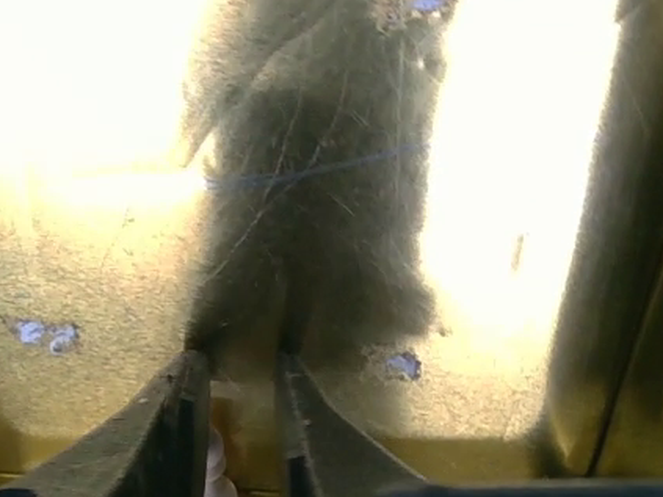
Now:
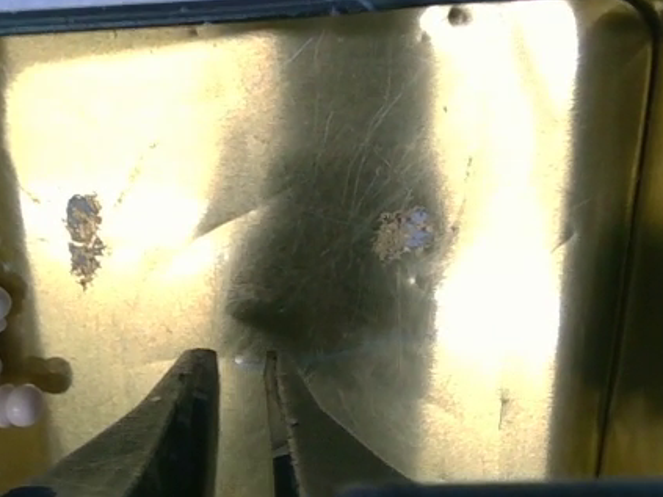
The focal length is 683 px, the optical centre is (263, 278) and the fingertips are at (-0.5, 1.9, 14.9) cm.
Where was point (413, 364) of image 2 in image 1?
[412, 186]
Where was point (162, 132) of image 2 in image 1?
out of view
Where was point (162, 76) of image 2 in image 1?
out of view
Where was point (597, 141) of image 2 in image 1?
out of view
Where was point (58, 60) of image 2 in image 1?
out of view
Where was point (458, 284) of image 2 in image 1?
[482, 69]
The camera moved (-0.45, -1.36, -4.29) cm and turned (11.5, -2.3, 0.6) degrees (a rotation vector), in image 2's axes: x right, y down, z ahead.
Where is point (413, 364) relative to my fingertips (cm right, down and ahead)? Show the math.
Same point in image 1: (412, 186)
Lens distortion: small
Without the rotation = (412, 186) rotated by (-11.5, 2.3, -0.6) degrees = (440, 322)
Parallax in y = 322 - 364 = -42 px
Pixels from centre = 322 - 278 = 44 px
Depth = (focal length × move down - pixels from centre × move ahead) / parallax = (683 × (-1.36) - 44 × (-4.29)) / (-42) = (-928.88 - (-188.76)) / (-42) = -740.12 / (-42) = 17.6 cm
Right of the camera = (x - centre x) × depth / focal length = (413 - 263) × 17.6 / 683 = 3.9 cm
Down from the camera = (y - centre y) × depth / focal length = (364 - 278) × 17.6 / 683 = 2.2 cm
Offset = (right, down, depth) - fingertips = (3.9, 2.2, 17.6) - (-0.5, 1.9, 14.9) = (4.4, 0.3, 2.7) cm
Would the fingertips close on that exact spot? no
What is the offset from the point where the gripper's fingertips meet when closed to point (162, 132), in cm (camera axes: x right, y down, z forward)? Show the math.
Same point in image 1: out of view, so can't triangulate
Estimated depth ≈ 15.5 cm
Right of the camera = (x - centre x) × depth / focal length = (162 - 263) × 15.5 / 683 = -2.3 cm
Down from the camera = (y - centre y) × depth / focal length = (132 - 278) × 15.5 / 683 = -3.3 cm
Offset = (right, down, depth) - fingertips = (-2.3, -3.3, 15.5) - (-0.5, 1.9, 14.9) = (-1.8, -5.2, 0.6) cm
Would the fingertips close on that exact spot? no
